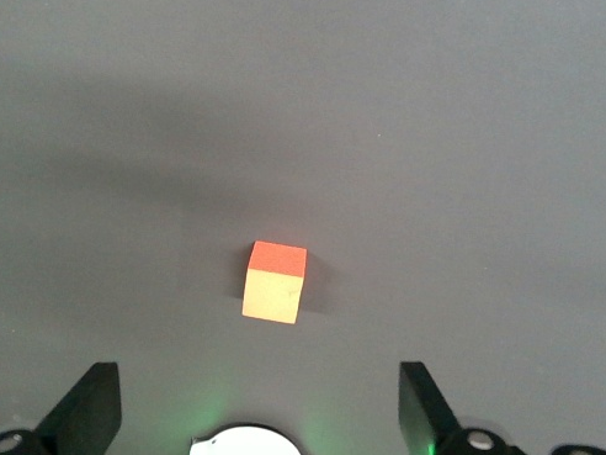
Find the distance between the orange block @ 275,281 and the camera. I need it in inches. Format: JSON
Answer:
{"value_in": 19.9}
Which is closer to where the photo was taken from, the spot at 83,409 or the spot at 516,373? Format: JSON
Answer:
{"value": "spot at 83,409"}
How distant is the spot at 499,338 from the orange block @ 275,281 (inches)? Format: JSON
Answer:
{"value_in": 11.5}
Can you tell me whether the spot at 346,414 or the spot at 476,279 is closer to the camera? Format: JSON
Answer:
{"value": "spot at 476,279"}
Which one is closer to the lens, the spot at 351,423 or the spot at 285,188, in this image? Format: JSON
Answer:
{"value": "spot at 285,188"}
